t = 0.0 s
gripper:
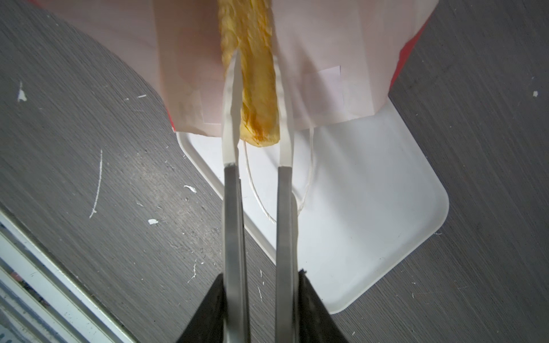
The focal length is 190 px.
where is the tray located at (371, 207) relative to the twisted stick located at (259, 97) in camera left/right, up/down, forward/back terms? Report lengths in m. right by 0.144 m / down by 0.103 m / forward by 0.085 m
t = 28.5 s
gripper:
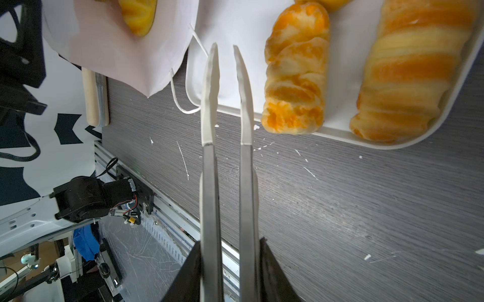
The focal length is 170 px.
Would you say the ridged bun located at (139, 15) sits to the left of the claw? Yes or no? yes
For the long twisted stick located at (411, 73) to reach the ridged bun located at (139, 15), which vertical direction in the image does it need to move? up
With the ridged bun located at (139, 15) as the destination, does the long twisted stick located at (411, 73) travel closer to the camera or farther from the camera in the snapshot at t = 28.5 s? farther
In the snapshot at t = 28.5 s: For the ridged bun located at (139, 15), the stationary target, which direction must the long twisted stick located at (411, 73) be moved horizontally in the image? left
